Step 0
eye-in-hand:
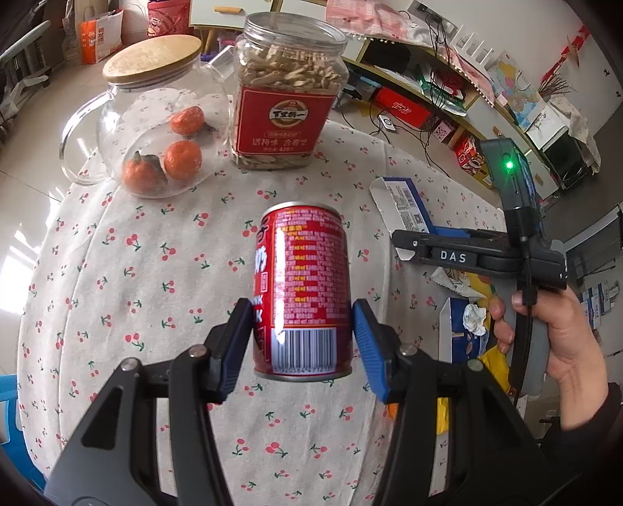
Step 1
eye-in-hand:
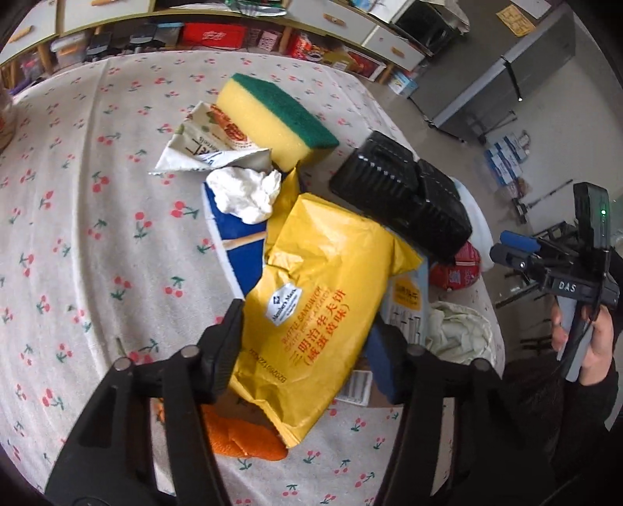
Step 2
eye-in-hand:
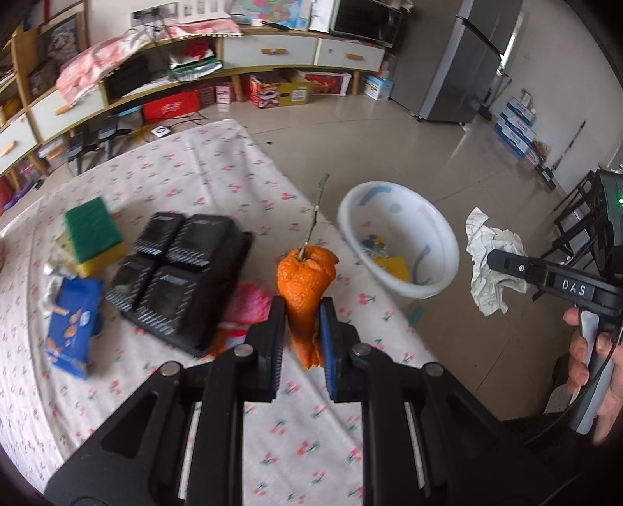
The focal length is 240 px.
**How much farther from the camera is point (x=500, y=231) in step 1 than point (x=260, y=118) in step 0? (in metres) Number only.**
1.167

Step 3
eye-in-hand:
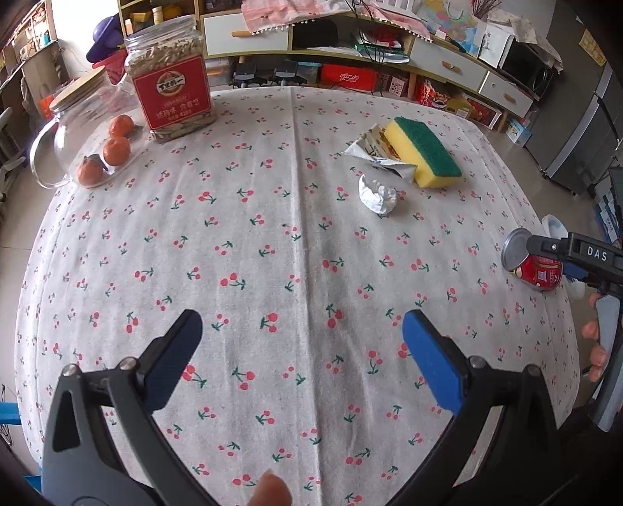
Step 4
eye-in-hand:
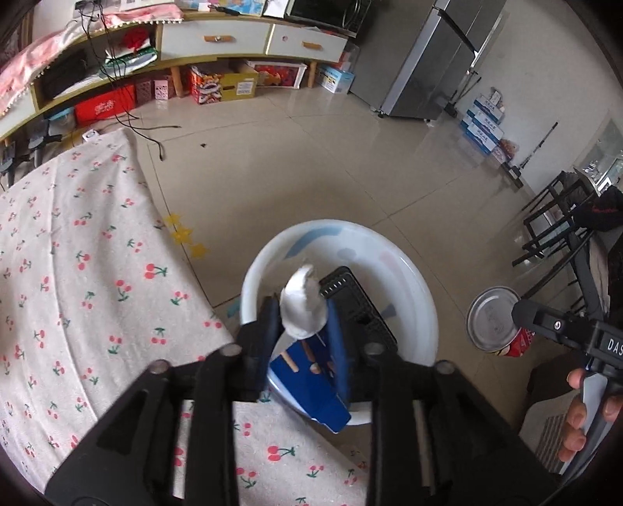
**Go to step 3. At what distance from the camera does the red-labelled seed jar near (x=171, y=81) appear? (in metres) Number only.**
0.184

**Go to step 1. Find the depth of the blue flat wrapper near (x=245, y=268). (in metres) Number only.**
0.123

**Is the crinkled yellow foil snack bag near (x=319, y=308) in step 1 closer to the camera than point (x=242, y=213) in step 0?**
Yes.

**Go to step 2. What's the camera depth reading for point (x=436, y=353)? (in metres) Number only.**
0.508

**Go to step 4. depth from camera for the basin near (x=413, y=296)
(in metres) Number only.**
0.233

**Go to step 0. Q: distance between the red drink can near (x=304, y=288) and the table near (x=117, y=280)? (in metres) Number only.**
0.167

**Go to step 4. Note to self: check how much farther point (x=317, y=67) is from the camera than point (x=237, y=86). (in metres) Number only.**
0.312

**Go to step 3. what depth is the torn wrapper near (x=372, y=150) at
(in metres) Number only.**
0.237

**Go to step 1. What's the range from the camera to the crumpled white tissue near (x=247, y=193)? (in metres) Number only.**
0.123

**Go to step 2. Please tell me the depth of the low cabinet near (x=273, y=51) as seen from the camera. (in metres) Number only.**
0.832

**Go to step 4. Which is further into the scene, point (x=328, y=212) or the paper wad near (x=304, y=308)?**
point (x=328, y=212)

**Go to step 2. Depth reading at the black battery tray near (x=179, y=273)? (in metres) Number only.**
0.153

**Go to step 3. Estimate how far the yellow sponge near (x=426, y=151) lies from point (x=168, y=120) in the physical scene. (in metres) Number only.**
0.289

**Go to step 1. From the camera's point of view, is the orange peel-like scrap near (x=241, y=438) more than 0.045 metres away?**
Yes.

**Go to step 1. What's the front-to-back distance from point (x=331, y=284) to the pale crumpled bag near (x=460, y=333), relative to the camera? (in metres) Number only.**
0.029

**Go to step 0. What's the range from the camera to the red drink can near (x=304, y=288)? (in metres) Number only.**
0.102

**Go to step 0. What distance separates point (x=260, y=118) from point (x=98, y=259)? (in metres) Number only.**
0.190

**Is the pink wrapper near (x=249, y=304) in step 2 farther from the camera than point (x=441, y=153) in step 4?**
No.

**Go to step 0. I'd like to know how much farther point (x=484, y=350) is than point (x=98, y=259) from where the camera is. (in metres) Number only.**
0.038

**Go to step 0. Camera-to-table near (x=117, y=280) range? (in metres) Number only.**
0.157

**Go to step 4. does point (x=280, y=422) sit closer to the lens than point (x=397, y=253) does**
Yes.

